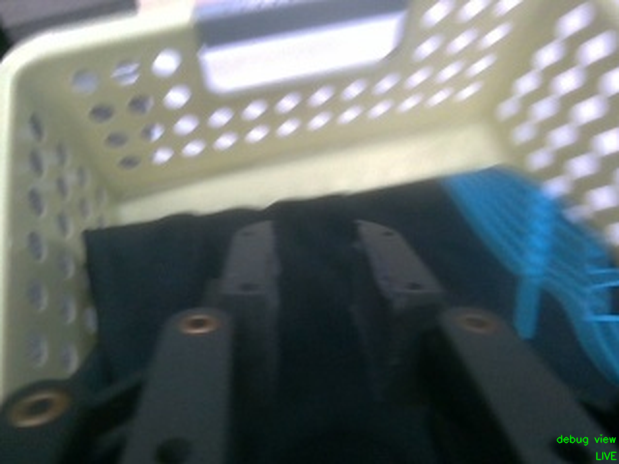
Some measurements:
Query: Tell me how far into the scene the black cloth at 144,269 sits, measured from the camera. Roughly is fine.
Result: 159 millimetres
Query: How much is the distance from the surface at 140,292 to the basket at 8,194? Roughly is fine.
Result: 59 millimetres
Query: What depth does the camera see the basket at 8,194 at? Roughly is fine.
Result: 108 millimetres
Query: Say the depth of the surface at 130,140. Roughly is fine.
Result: 172 millimetres
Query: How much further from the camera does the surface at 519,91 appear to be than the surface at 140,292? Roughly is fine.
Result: 43 millimetres
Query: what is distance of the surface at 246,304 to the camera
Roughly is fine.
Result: 77 millimetres
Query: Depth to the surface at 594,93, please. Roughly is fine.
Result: 163 millimetres
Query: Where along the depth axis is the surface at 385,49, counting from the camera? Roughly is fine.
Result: 172 millimetres
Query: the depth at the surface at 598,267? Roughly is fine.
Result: 169 millimetres
